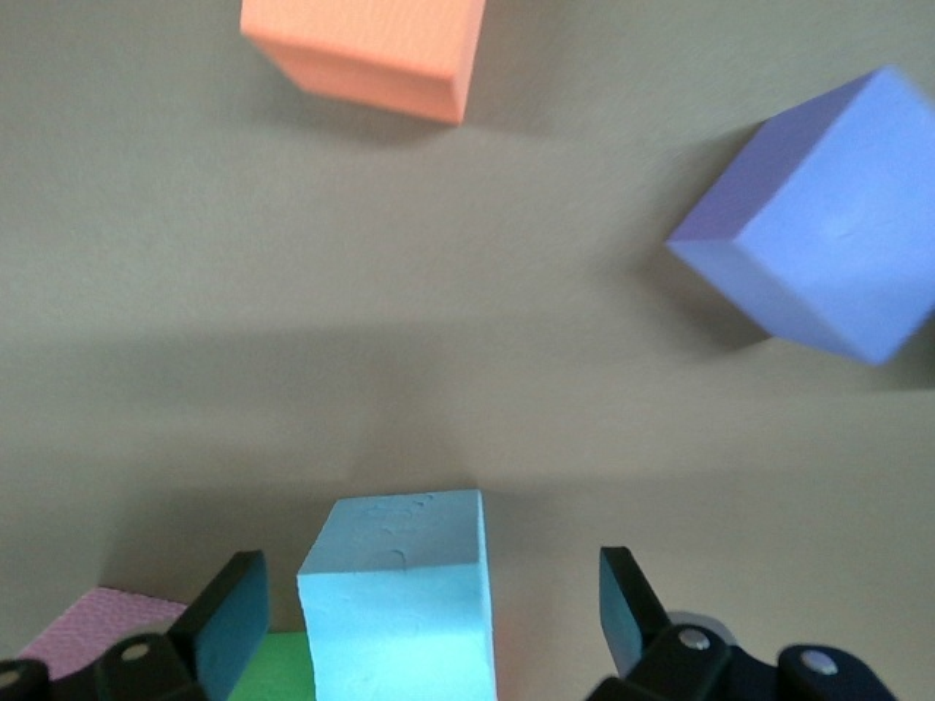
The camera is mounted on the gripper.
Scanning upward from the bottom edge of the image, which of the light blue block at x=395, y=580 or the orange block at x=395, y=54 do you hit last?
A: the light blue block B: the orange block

B: the orange block

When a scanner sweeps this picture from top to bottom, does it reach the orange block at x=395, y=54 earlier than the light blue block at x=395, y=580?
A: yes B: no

A: yes

